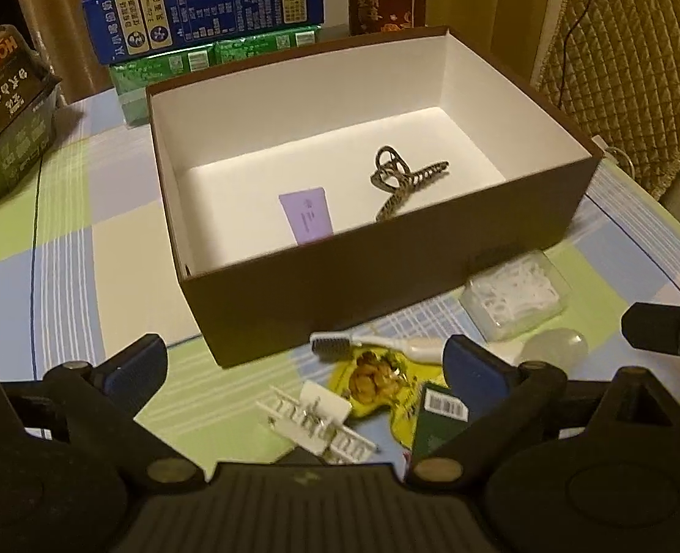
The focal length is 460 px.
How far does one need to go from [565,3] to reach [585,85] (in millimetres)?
193

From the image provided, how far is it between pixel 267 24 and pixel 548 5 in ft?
2.74

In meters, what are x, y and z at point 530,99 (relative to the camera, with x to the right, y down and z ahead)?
(0.188, -0.166, 0.390)

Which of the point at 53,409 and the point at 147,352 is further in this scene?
the point at 147,352

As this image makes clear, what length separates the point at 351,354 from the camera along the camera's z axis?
0.36 meters

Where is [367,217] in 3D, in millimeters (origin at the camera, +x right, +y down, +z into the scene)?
(27, -57, 443)

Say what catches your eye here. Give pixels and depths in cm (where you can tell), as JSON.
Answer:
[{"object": "clear cup", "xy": [556, 348]}, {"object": "purple tube", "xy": [307, 218], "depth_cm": 41.3}, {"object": "table", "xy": [21, 268], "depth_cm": 39.7}]

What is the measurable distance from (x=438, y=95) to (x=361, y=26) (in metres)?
0.20

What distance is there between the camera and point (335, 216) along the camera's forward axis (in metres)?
0.44

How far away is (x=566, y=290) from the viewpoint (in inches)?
14.29

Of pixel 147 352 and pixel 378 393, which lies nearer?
pixel 147 352

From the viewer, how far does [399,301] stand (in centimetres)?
36.9

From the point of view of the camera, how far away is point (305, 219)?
1.355 feet

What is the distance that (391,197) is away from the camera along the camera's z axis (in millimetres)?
434

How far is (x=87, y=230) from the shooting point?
0.43m

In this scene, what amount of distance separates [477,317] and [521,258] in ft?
0.23

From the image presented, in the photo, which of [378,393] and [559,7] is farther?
[559,7]

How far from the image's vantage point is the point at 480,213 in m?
0.32
